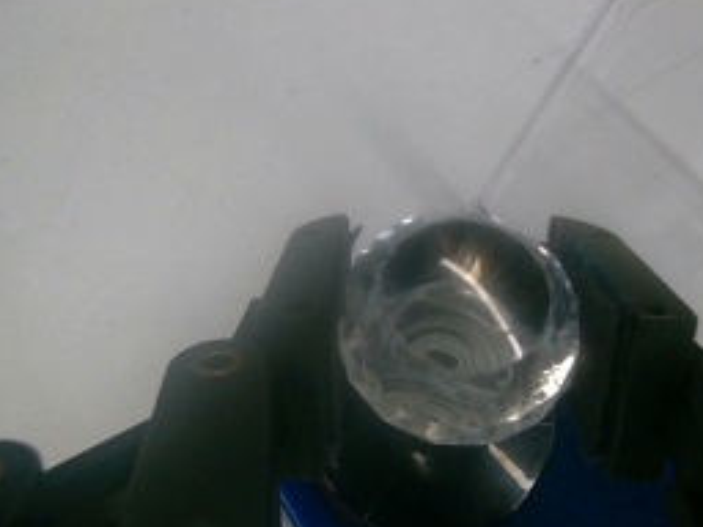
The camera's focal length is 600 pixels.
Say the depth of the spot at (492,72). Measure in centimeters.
around 20.8 centimeters

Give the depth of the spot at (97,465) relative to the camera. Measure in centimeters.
around 7.0 centimeters

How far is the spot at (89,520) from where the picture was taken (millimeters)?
around 65 millimeters

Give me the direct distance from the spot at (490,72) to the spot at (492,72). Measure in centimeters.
around 0.1 centimeters

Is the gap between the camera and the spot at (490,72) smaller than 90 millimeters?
no

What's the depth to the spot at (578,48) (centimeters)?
around 21.3 centimeters

